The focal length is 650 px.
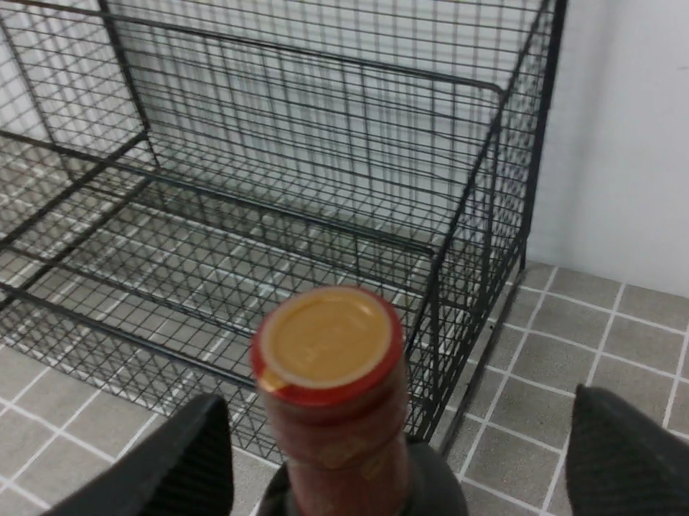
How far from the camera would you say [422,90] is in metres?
0.444

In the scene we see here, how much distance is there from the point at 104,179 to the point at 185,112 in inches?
5.47

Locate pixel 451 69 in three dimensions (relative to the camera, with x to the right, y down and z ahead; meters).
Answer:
(0.070, -0.123, 0.423)

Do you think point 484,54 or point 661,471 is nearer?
point 661,471

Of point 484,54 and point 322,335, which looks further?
point 484,54

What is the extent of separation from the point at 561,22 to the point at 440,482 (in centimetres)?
27.9

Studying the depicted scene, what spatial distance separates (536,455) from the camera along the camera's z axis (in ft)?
1.243

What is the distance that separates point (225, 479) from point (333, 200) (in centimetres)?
45.3

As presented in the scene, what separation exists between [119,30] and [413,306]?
1.075 ft

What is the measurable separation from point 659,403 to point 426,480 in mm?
276

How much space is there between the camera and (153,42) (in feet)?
1.723

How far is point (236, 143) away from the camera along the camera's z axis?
0.561 m

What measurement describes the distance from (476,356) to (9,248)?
15.52 inches

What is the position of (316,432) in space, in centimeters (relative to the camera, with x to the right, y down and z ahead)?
(-0.6, 3.4, 12.8)

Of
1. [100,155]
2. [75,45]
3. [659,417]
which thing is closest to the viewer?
[659,417]

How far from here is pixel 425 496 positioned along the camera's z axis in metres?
0.177

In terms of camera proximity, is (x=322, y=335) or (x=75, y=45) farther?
(x=75, y=45)

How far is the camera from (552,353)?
43.4cm

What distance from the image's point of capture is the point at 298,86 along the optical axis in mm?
494

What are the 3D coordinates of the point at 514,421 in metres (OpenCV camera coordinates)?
(0.105, 0.102, 0.398)

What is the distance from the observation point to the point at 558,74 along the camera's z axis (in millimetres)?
397

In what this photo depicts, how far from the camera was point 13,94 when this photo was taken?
0.681 m

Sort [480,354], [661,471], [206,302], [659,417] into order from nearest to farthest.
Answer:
[661,471], [659,417], [480,354], [206,302]
